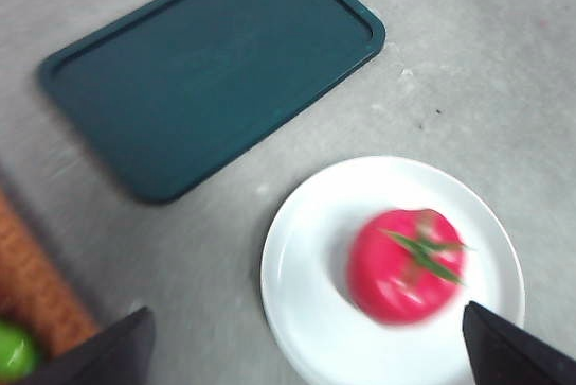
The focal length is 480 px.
(1) If you nudge a selection box from the tomato at 407,254 to the green pepper at 0,350 on this image using arrow keys, do you press right or left?
Solution: Left.
(2) In a mirror-image copy of the picture, is the tomato at 407,254 farther left than the green pepper at 0,350?
Solution: Yes.
(3) Suppose the wrist-camera picture is spun 180 degrees. Of the tomato at 407,254 or the green pepper at 0,350, which ends up closer to the image's bottom?
Solution: The tomato.
(4) Using the usual image convention with the origin at the top-left corner, which has a smaller row index: the tomato at 407,254 or the green pepper at 0,350?
Solution: The tomato.
